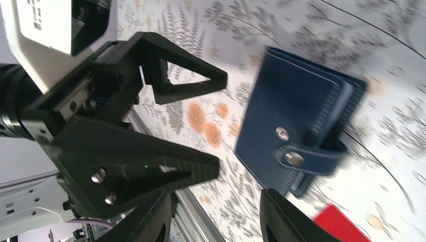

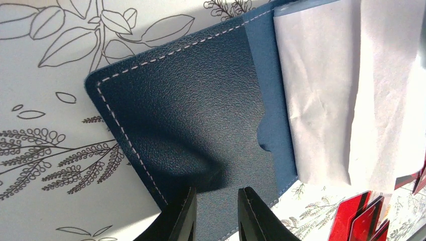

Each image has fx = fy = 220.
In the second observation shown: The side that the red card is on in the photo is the right.
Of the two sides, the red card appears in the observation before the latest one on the right.
